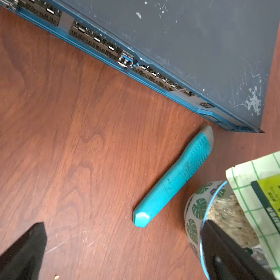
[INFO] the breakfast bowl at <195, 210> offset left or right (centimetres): right 8.3
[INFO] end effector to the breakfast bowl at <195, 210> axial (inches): 3.3
